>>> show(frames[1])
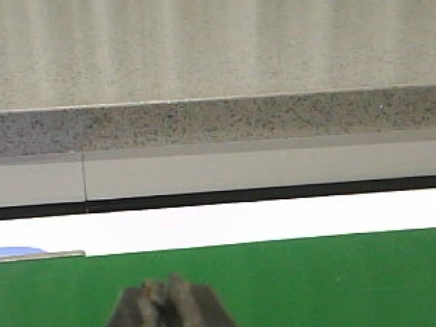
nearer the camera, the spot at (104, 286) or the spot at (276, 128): spot at (104, 286)
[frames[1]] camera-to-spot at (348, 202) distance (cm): 57
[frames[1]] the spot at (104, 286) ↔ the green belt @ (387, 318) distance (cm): 14
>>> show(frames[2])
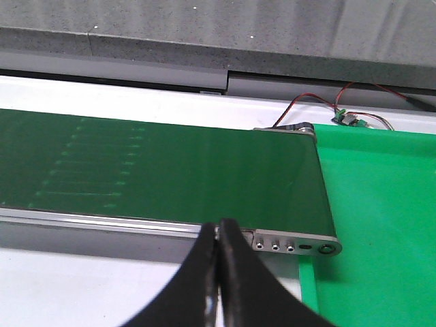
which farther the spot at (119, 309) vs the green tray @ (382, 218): green tray @ (382, 218)
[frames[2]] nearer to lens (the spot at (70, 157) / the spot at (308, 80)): spot at (70, 157)
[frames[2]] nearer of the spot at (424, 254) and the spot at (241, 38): spot at (424, 254)
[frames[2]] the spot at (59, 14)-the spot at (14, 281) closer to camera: spot at (14, 281)
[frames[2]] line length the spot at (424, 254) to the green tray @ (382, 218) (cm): 5
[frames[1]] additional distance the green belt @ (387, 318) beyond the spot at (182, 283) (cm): 21
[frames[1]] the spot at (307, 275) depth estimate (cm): 36
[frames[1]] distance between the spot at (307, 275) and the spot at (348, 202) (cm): 22
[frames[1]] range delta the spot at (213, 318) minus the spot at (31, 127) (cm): -42
